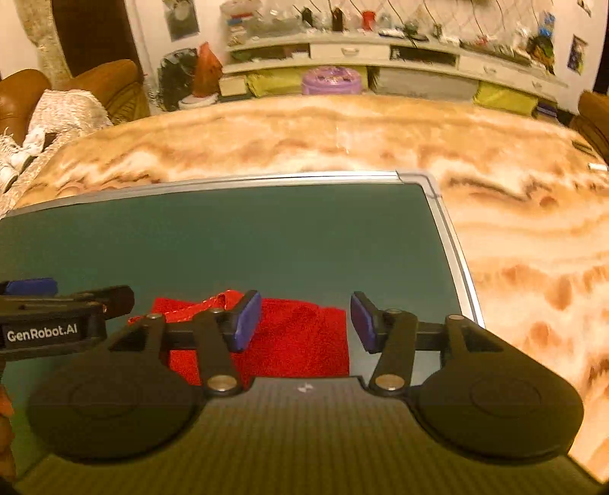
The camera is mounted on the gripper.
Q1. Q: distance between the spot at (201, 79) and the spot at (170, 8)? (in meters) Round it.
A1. I get 0.7 m.

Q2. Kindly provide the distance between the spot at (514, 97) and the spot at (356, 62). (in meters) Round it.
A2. Roughly 1.1 m in a straight line.

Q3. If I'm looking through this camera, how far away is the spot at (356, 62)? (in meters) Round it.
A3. The spot at (356, 62) sits about 1.4 m away.

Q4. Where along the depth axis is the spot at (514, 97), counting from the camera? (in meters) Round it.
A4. Around 1.4 m.

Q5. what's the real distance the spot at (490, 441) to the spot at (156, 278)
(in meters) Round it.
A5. About 0.3 m.

